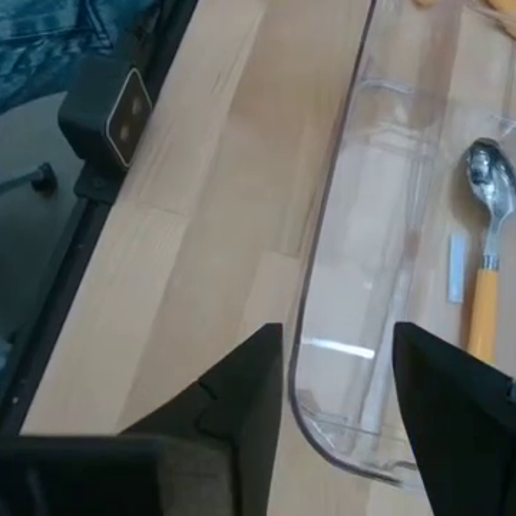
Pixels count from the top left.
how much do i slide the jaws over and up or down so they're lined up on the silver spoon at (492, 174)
right: 4.6 in / up: 0.1 in
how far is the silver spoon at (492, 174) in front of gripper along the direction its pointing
~8.0 in
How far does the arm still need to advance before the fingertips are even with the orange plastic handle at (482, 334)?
~5.6 in
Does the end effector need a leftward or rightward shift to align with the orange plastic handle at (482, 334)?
right
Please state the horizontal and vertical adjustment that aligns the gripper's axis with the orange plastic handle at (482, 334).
right: 3.9 in / down: 3.1 in
